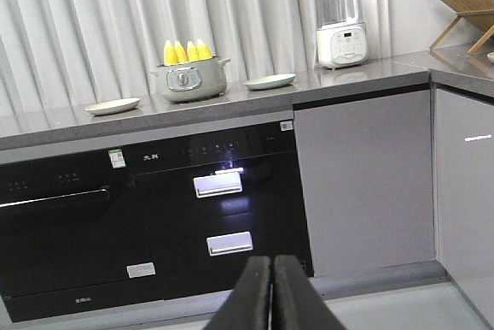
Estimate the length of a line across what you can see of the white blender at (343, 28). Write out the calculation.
Physical size ≈ 19.6 cm
Endpoints: (317, 29), (364, 28)
Size in the image = √((364 − 317)² + (29 − 28)²) = 47 px
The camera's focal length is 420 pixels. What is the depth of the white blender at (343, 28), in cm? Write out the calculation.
Distance = focal length × physical size / size in the image = 420 × 19.6 / 47 = 175.1 cm
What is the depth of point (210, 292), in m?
1.669
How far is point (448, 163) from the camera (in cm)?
137.3
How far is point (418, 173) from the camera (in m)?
1.515
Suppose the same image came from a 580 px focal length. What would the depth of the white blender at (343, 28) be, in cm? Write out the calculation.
Distance = focal length × physical size / size in the image = 580 × 19.6 / 47 = 241.9 cm
